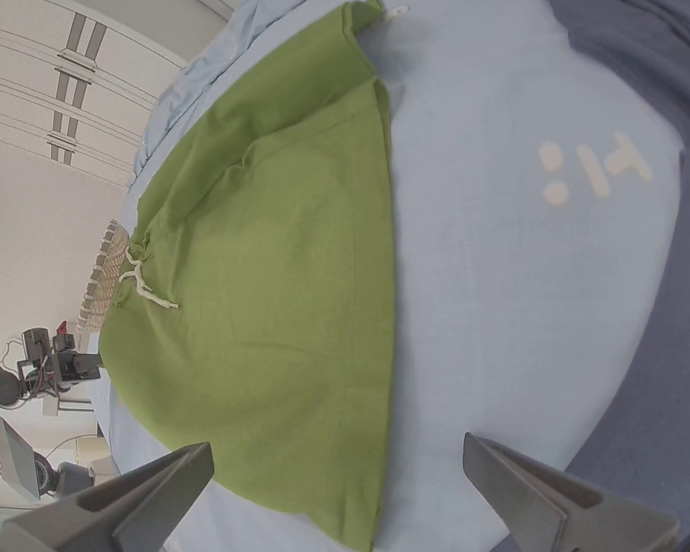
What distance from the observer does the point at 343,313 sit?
0.417ft

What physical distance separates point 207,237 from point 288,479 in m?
0.217

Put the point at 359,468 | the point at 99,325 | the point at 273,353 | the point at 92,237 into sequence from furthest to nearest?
the point at 92,237
the point at 99,325
the point at 273,353
the point at 359,468

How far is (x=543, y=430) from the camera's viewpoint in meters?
0.071

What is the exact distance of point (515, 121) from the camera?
11.2 centimetres

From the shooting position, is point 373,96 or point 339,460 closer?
point 339,460

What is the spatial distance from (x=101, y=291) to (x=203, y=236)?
367mm

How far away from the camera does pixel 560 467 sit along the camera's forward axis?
62mm

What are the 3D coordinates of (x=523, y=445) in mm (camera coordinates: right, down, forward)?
(64, 56, 73)

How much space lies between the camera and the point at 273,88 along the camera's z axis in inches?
6.99

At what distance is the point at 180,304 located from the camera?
0.242 metres

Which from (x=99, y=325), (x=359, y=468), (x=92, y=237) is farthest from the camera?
(x=92, y=237)

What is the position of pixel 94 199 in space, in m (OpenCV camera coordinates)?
(-2.180, -0.754, 1.811)

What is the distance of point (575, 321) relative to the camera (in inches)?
3.04

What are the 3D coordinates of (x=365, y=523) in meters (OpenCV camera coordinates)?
(0.010, 0.098, 0.082)

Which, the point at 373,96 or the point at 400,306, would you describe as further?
the point at 373,96

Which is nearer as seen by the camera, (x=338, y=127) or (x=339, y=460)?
(x=339, y=460)

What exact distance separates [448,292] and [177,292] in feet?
0.856

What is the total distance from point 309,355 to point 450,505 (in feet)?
0.302

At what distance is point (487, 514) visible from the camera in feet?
0.226

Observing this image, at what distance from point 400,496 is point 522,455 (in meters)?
0.056

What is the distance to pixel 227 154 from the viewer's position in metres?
0.226

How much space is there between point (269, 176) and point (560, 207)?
18.2 centimetres
